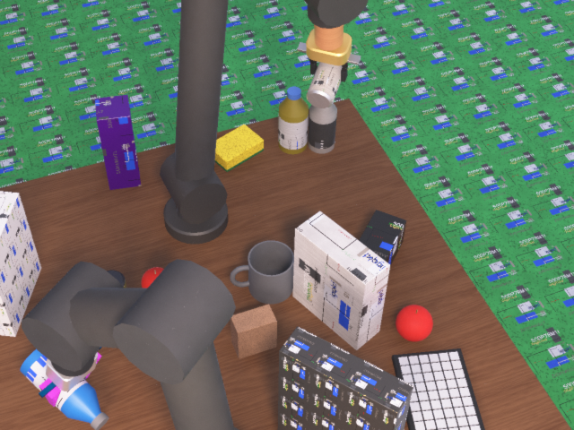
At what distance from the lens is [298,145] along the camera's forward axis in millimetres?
2007

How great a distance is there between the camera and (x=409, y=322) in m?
1.652

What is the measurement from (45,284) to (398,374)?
71.0 centimetres

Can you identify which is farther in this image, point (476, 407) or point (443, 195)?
point (443, 195)

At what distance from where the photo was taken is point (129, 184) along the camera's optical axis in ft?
6.369

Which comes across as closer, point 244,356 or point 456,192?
point 244,356

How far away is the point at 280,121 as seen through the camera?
197.3 centimetres

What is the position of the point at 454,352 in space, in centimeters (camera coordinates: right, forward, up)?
(30.9, 165.9, -25.4)

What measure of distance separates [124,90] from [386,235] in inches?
77.41

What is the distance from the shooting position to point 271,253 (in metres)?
1.764

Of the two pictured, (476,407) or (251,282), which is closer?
(476,407)

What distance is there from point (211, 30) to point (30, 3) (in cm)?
261.2

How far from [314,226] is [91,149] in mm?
1834

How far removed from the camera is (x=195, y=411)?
47.92 inches

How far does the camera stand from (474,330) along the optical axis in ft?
5.621

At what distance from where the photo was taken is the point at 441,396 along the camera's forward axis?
5.238 feet

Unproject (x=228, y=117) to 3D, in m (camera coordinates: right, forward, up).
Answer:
(-0.221, 3.385, 0.367)
